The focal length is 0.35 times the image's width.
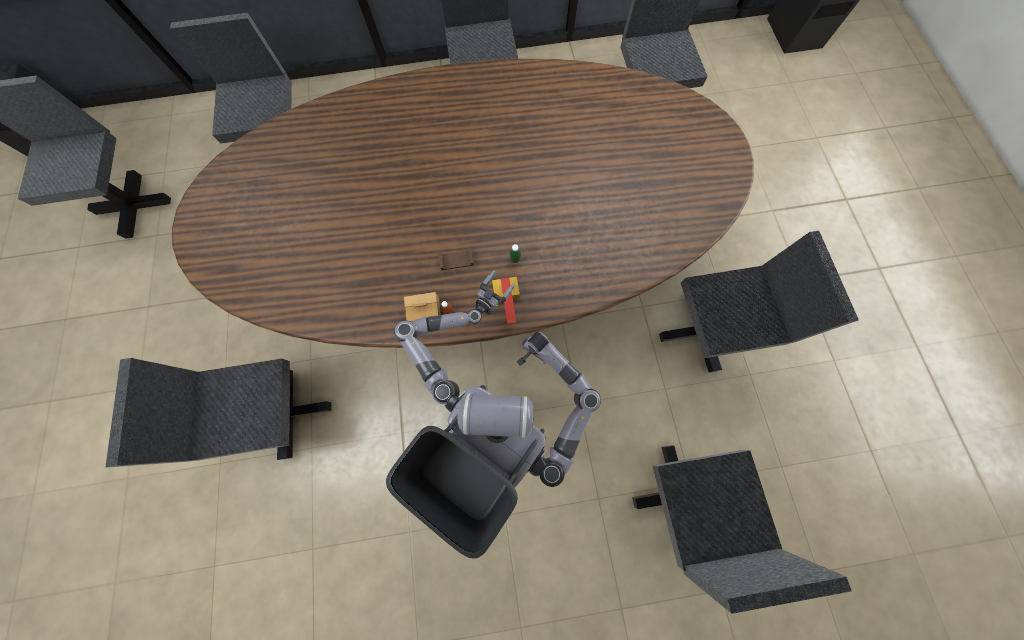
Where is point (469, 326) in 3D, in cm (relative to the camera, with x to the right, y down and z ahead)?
(-22.2, 3.4, 201.9)

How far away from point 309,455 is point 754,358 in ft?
10.123

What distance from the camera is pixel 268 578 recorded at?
234.6cm

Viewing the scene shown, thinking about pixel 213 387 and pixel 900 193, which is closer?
pixel 213 387

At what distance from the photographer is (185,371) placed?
2.107m

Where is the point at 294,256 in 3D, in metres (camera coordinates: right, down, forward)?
(-1.209, -0.353, 2.153)

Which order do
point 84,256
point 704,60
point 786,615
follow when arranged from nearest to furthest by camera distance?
1. point 786,615
2. point 84,256
3. point 704,60

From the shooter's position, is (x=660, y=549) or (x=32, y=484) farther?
(x=32, y=484)

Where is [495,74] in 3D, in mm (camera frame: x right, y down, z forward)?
(-107, -1593, 2512)

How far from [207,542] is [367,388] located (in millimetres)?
1306

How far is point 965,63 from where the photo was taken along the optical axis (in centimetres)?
326.5

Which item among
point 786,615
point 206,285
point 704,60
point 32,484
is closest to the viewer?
point 206,285

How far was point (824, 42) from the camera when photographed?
3.445m

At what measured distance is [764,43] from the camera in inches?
138.93

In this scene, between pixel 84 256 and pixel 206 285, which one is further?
pixel 84 256

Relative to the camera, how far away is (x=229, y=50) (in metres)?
2.608

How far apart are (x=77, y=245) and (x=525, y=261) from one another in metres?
3.604

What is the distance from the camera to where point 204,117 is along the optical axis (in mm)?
3381

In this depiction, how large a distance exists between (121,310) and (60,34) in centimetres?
215.5

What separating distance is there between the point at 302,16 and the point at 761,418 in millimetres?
4549

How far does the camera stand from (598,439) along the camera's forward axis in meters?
2.550

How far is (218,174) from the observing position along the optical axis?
2319 mm

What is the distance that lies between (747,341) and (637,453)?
0.966 metres
